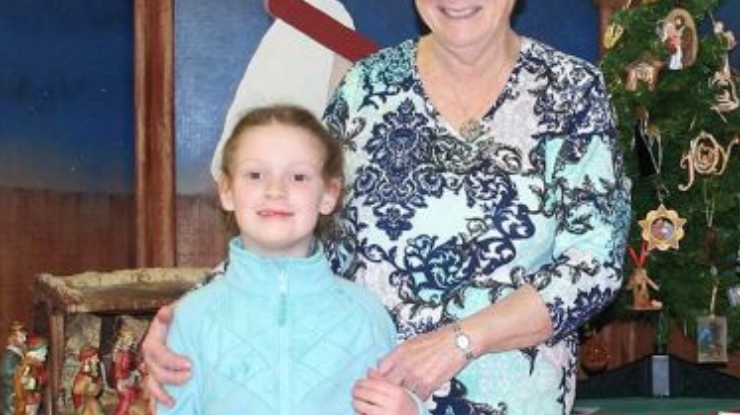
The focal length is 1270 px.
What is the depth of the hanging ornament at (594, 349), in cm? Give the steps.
Endpoints: (595, 331), (594, 373)
Real span ~ 13.2 cm
Span in pixels = sqrt((595 - 594)**2 + (373 - 331)**2) = 42 px
Distance = focal length * real span / span in pixels = 1270 * 13.2 / 42 = 399.1 cm
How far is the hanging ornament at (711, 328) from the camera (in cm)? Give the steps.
Endpoints: (715, 282), (714, 364)
Real span ~ 22.7 cm
Span in pixels = sqrt((715 - 714)**2 + (364 - 282)**2) = 82 px
Distance = focal length * real span / span in pixels = 1270 * 22.7 / 82 = 351.6 cm
